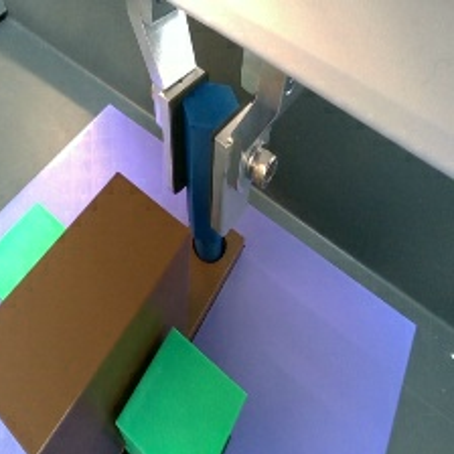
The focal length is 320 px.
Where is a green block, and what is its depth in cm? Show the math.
Location: (181, 416)
Edges: (133, 393), (223, 447)
Size in the image = √((223 − 133)² + (447 − 393)²) = 105 px
Actual size ≈ 3.0 cm
Distance = focal length × actual size / size in the image = 320 × 3.0 / 105 = 9.1 cm
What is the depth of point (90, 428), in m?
0.087
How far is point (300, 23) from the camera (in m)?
0.068
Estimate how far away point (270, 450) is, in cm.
14.5
